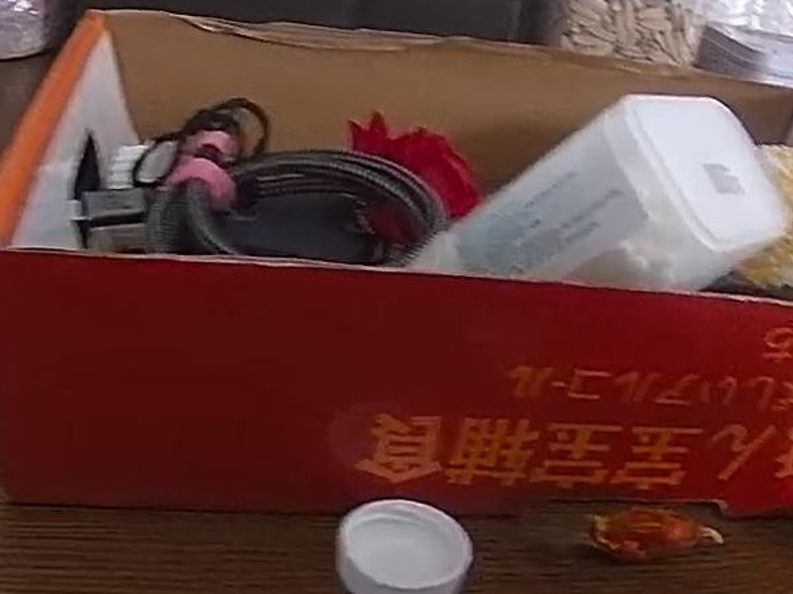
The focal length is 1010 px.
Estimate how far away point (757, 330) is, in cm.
21.6
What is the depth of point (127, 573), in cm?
22.6
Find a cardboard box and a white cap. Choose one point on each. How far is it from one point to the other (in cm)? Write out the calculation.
Cardboard box: at (142, 381), depth ≈ 21.7 cm
White cap: at (397, 552), depth ≈ 22.5 cm
Gap in the image plane ≈ 6.8 cm
Depth gap = 22.5 - 21.7 = 0.8 cm
Distance = √(gap in the image plane² + depth gap²) = √(6.8² + 0.8²) = 6.8 cm
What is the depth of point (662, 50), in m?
0.548
